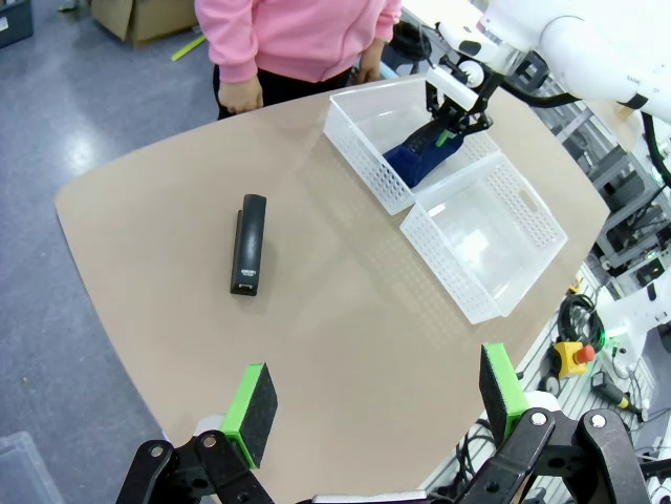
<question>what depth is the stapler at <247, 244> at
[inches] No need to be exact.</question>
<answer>Approx. 17 in</answer>
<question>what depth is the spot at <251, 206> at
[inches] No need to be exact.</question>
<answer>Approx. 18 in</answer>
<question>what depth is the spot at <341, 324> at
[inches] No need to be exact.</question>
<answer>Approx. 19 in</answer>
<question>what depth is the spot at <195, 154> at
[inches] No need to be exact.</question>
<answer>Approx. 20 in</answer>
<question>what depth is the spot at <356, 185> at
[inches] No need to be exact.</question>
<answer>Approx. 24 in</answer>
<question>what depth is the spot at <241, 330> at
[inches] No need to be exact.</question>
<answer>Approx. 17 in</answer>
